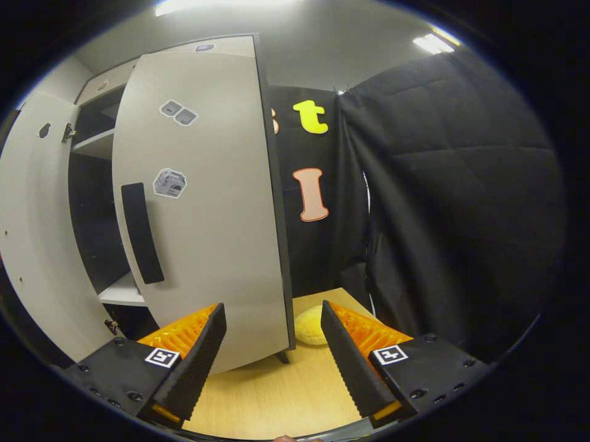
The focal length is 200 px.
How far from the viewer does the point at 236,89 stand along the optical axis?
264mm

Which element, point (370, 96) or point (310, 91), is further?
point (310, 91)

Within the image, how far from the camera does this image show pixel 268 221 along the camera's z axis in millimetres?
326

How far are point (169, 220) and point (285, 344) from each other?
0.41 metres

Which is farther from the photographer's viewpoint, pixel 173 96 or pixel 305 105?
pixel 305 105

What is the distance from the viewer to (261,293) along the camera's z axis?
334mm

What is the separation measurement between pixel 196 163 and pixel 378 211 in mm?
951

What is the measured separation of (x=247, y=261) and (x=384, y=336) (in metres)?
0.26

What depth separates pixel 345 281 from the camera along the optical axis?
107.0 cm

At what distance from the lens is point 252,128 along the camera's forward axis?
291mm

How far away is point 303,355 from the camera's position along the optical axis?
0.48 meters

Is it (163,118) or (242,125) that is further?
(242,125)

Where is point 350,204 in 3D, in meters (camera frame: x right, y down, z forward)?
(0.313, -0.104, 1.067)

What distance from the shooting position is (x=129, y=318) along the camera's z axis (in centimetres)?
36.1

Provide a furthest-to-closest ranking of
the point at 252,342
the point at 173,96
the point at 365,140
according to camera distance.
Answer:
the point at 365,140, the point at 252,342, the point at 173,96

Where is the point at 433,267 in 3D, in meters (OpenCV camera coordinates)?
(0.606, 0.220, 0.661)

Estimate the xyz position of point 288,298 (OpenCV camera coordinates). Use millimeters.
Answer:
(-10, 180, 368)

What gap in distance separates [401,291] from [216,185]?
985 mm

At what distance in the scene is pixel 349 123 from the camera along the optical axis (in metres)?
1.03

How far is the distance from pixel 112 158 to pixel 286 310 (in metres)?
0.45

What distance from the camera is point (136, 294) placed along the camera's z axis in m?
0.32

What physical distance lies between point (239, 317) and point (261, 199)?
250 millimetres

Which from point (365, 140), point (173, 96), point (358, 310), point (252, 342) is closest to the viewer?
point (173, 96)
